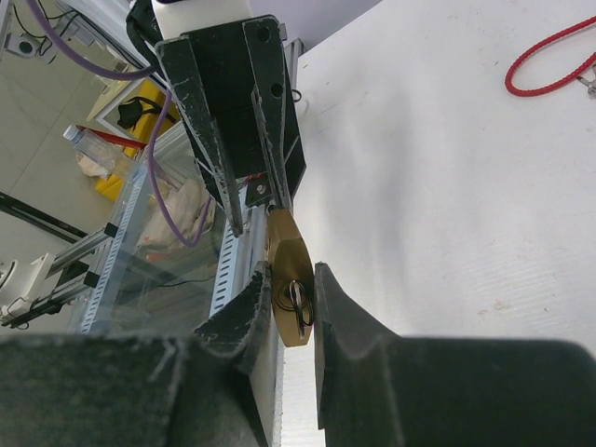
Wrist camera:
Looking at this photo, is the point at column 42, row 151 or the point at column 457, row 211 farther from where the picture was taken? -> The point at column 42, row 151 is the farther one.
Looking at this photo, is the point at column 516, row 126 or the point at column 287, row 165 farther from where the picture was taken? -> The point at column 516, row 126 is the farther one.
Looking at this photo, is the point at column 63, row 175 or the point at column 547, row 99 farther from where the picture was taken? -> The point at column 63, row 175 is the farther one.
Estimate the distance between the camera and the point at column 387, row 157. -> Roughly 410 millimetres.
